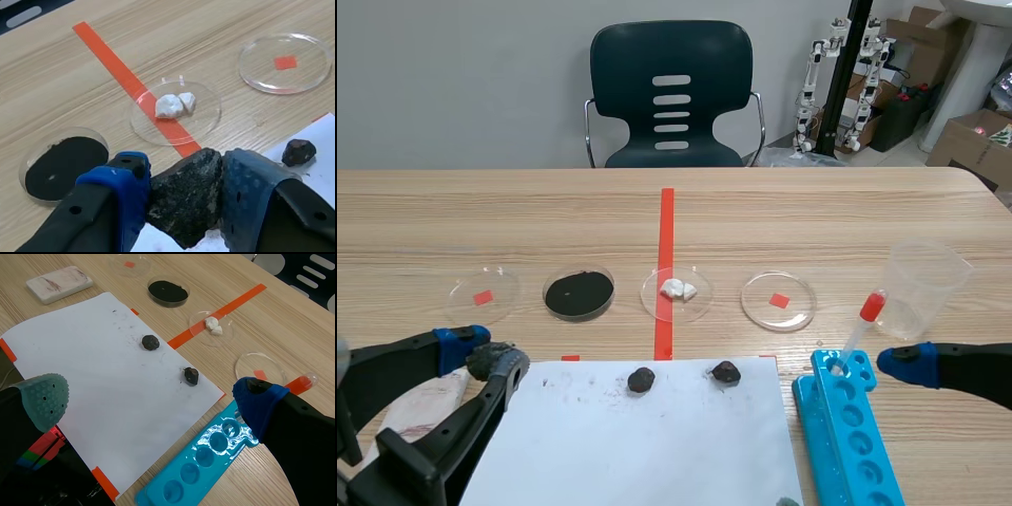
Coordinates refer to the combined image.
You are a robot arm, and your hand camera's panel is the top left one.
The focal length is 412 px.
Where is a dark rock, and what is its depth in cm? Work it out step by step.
Pixel: (183, 197)
Opposite edges: (150, 192), (220, 201)
Apparent size = √((220 - 150)² + (201 - 192)²) = 71 px
Real size ≈ 2.3 cm
Distance = focal length · real size / apparent size = 412 · 2.3 / 71 = 13.3 cm
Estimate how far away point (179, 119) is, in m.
0.41
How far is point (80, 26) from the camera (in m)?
0.55
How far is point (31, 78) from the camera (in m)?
0.50
